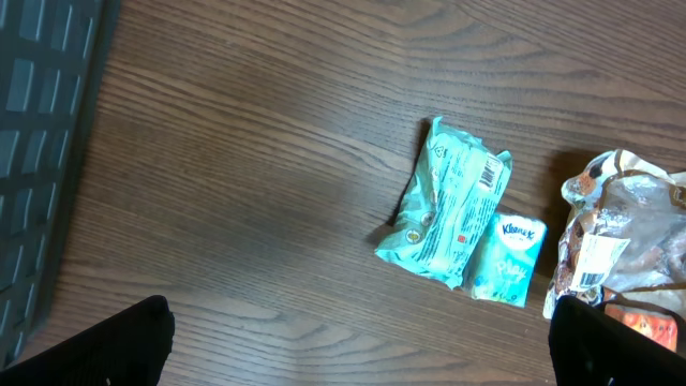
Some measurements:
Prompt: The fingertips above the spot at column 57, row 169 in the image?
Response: no

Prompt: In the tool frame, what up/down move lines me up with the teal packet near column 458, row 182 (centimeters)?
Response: 4.0cm down

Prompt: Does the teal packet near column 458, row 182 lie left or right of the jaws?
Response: right

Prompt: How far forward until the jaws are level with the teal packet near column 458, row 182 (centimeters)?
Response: approximately 17.8cm

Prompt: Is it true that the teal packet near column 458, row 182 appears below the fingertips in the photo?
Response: no

